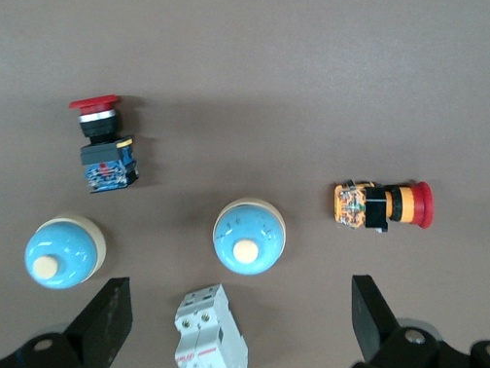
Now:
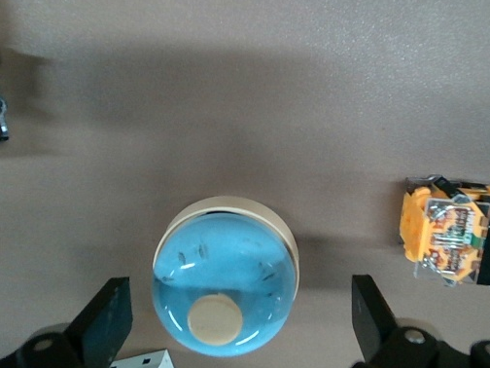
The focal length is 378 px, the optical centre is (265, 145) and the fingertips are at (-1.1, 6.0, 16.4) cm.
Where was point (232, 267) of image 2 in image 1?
[252, 228]
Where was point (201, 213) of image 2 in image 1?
[236, 206]
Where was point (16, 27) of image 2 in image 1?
[142, 124]
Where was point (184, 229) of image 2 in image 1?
[228, 213]
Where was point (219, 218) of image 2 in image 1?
[244, 207]
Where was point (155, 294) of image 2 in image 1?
[216, 244]
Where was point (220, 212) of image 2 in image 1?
[244, 205]
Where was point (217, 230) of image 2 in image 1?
[244, 212]
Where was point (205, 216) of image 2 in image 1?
[238, 207]
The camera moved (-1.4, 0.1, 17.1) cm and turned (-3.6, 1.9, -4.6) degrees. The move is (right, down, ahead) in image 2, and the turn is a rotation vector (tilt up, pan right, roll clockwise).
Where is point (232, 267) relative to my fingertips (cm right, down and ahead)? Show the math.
Match in image 1: (252, 228)
Lens distortion: small
Without the rotation = (252, 228) rotated by (3.6, -1.9, 4.6) degrees = (234, 202)
Parallax in y = 202 - 267 = -65 px
Pixels from centre = 202 - 145 = 57 px
Depth = (focal length * move down - pixels from centre * move ahead) / parallax = (378 * 0.1 - 57 * 17.1) / (-65) = (37.8 - 974.7) / (-65) = -936.9 / (-65) = 14.4 cm
Right of the camera = (x - centre x) * depth / focal length = (232 - 265) * 14.4 / 378 = -1.3 cm
Down from the camera = (y - centre y) * depth / focal length = (267 - 145) * 14.4 / 378 = 4.6 cm
From the fingertips = (right, down, depth) - fingertips = (-1.3, 4.6, 14.4) - (-1.1, 6.0, 16.4) = (-0.2, -1.4, -2.0) cm
Between the fingers? maybe
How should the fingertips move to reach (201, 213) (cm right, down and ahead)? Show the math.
Match in image 1: (236, 206)
Lens distortion: small
Without the rotation = (236, 206) rotated by (3.6, -1.9, 4.6) degrees = (220, 179)
Parallax in y = 179 - 213 = -34 px
Pixels from centre = 179 - 145 = 34 px
Depth = (focal length * move down - pixels from centre * move ahead) / parallax = (378 * 0.1 - 34 * 17.1) / (-34) = (37.8 - 581.4) / (-34) = -543.6 / (-34) = 16.0 cm
Right of the camera = (x - centre x) * depth / focal length = (201 - 265) * 16.0 / 378 = -2.7 cm
Down from the camera = (y - centre y) * depth / focal length = (213 - 145) * 16.0 / 378 = 2.9 cm
From the fingertips = (right, down, depth) - fingertips = (-2.7, 2.9, 16.0) - (-1.1, 6.0, 16.4) = (-1.6, -3.1, -0.4) cm
Between the fingers? no
